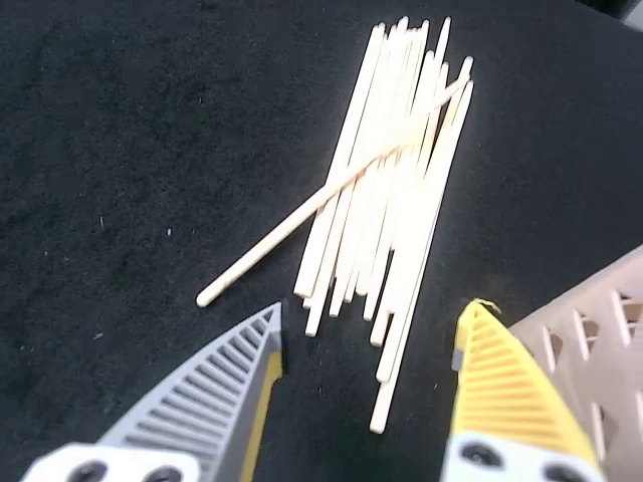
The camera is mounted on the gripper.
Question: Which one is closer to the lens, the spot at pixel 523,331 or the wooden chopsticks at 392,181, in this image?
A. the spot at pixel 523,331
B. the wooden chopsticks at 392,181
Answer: A

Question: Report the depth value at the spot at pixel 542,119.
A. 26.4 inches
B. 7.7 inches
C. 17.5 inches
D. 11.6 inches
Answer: D

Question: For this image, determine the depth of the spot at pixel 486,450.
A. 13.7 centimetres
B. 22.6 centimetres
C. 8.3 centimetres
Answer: C

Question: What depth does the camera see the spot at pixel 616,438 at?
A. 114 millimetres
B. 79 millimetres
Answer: A

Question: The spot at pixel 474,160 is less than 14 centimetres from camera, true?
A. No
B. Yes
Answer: A

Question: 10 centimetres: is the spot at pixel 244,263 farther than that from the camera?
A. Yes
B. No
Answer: A

